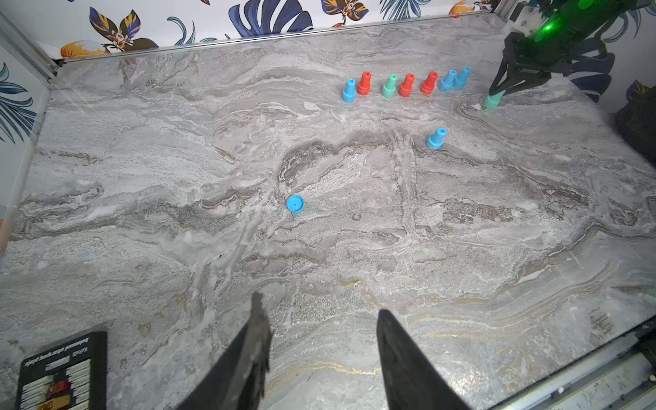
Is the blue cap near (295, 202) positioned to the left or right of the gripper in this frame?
left
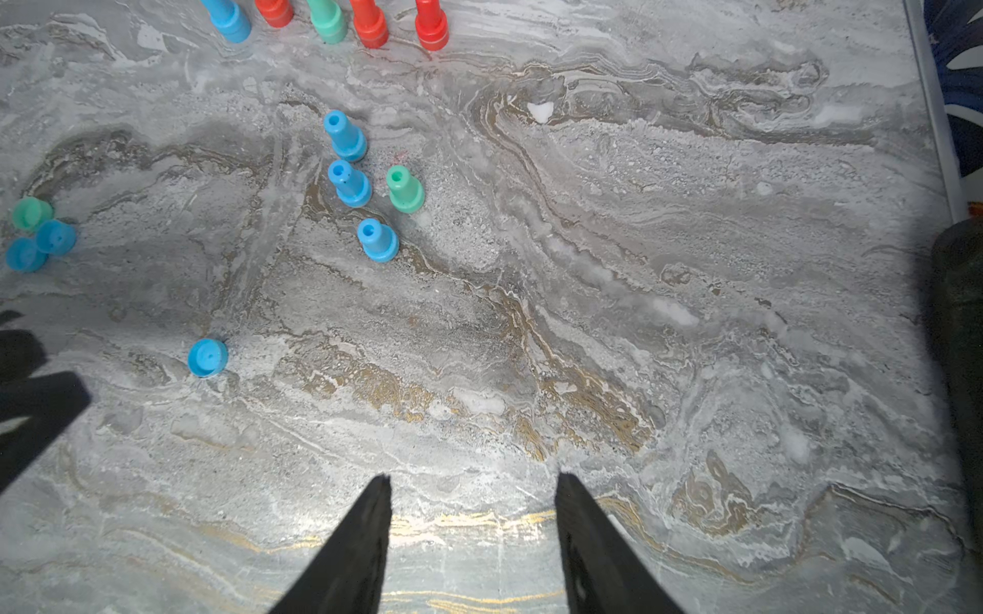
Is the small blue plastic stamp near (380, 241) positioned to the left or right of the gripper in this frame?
left
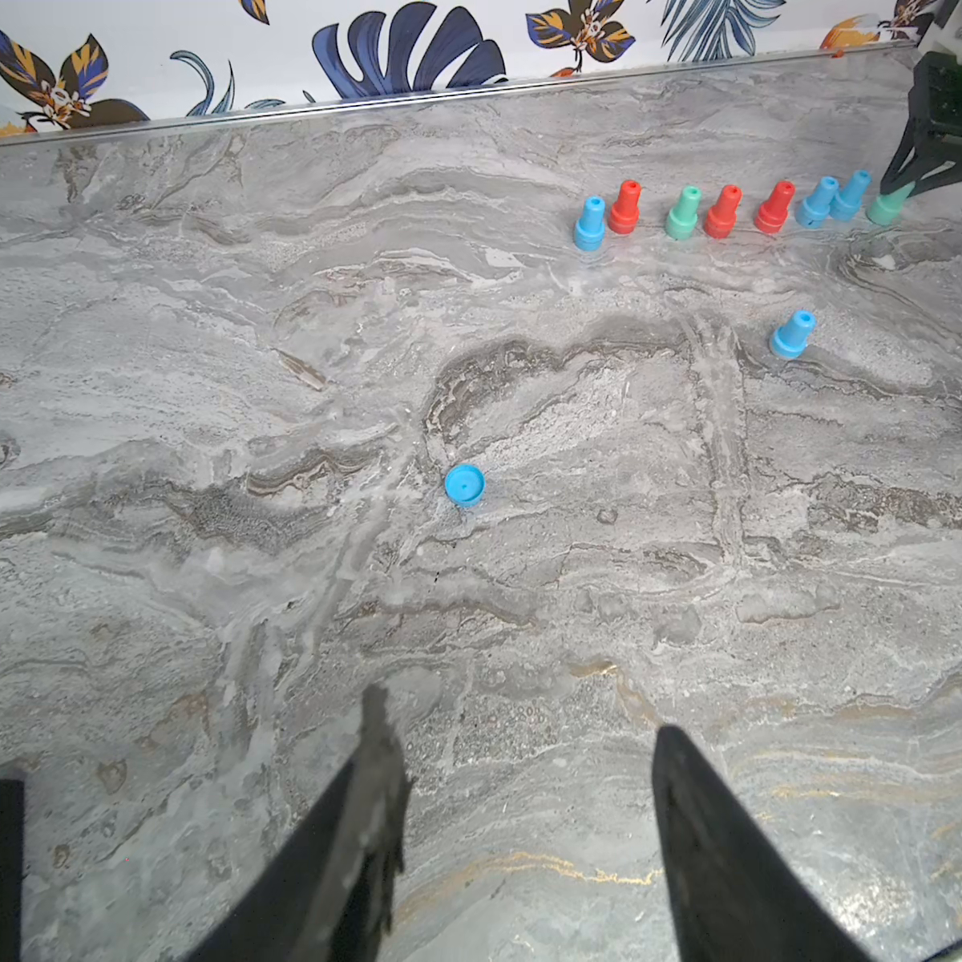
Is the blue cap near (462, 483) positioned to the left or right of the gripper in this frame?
left
